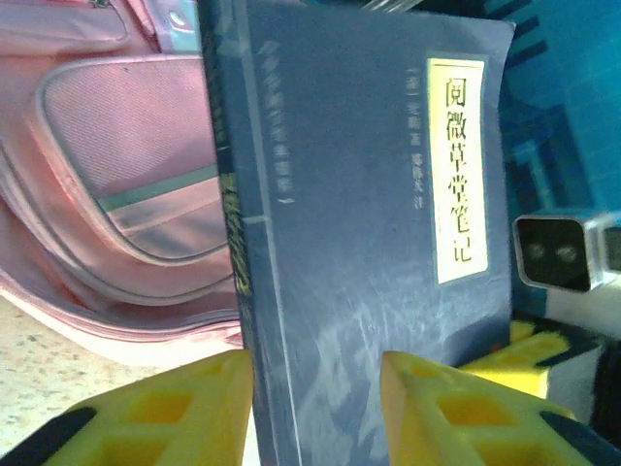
Figure out whether the cover at (367, 222) lies left or right of the hand.
Answer: Right.
Distance, please: fingertips to the bag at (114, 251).
Answer: Approximately 0.19 meters.
How far is the cover at (367, 222) from me, looking through this camera?
Answer: Approximately 0.14 meters.
